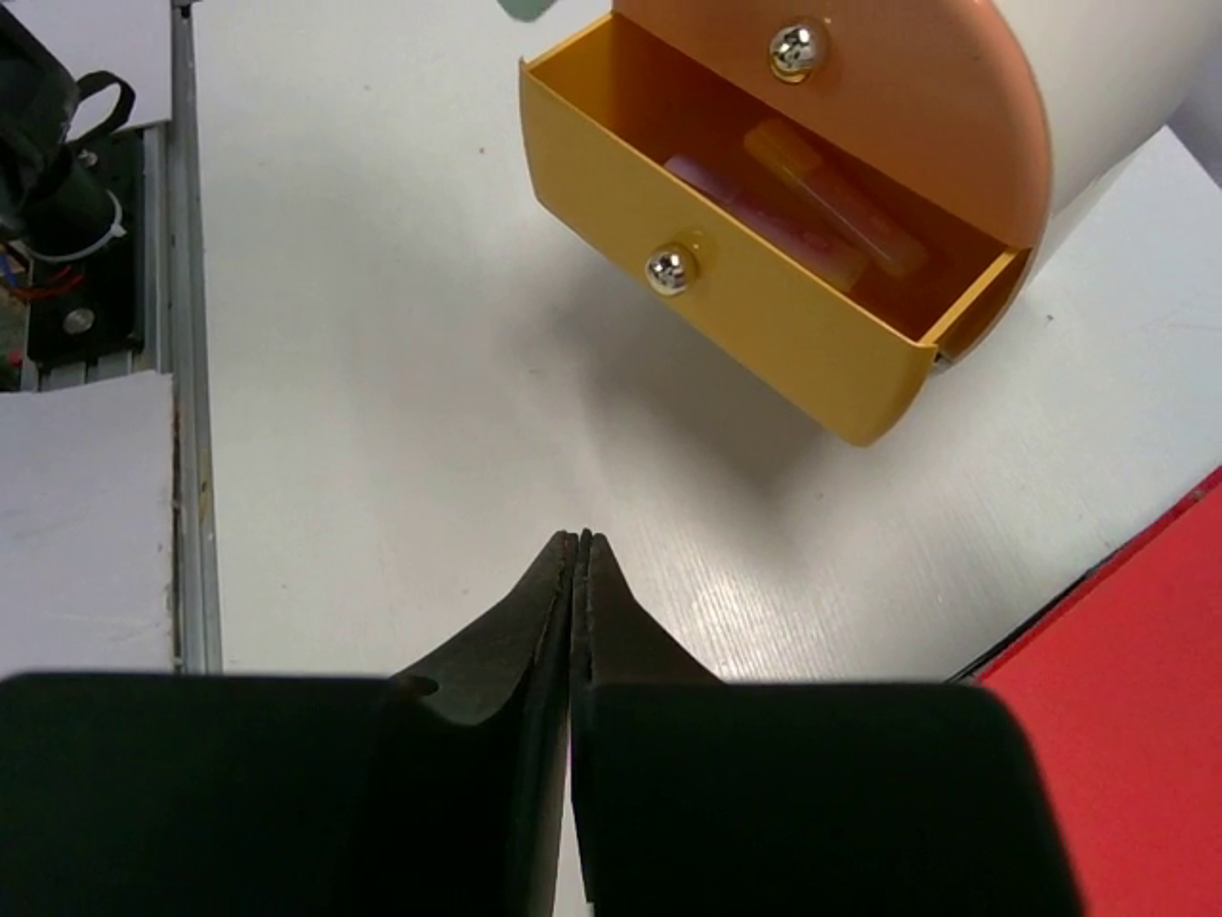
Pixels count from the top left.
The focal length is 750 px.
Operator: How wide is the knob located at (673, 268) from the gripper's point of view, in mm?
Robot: About 22 mm across.
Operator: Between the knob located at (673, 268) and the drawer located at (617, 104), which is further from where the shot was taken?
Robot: The drawer, by depth.
